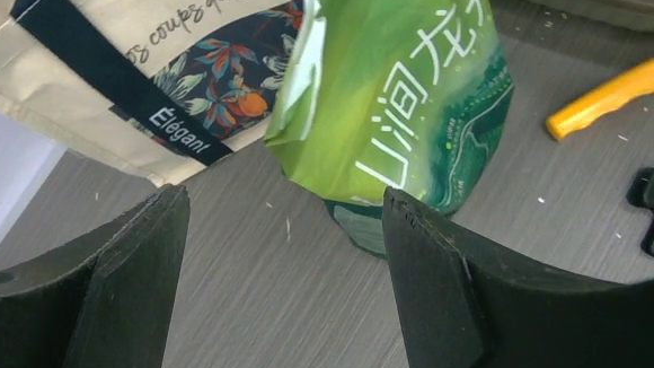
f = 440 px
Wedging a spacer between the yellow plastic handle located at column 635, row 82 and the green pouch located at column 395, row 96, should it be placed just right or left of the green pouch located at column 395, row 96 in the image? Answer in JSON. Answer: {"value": "right"}
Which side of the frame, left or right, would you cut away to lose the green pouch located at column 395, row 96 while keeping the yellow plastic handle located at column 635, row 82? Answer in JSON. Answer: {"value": "left"}
